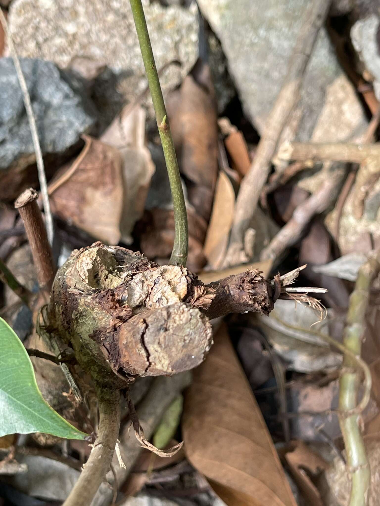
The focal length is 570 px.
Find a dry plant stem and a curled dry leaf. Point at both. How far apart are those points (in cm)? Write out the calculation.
Dry plant stem: at (37, 238), depth ≈ 17.0 cm
Curled dry leaf: at (196, 136), depth ≈ 26.8 cm
Offset in the image plane ≈ 7.0 cm
Depth offset = 26.8 − 17.0 = 9.8 cm
Straight-line distance = √(offset in the image plane² + depth offset²) = √(7.0² + 9.8²) = 12.0 cm
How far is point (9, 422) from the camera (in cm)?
12.9
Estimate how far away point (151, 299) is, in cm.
14.0
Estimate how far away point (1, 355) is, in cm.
13.1
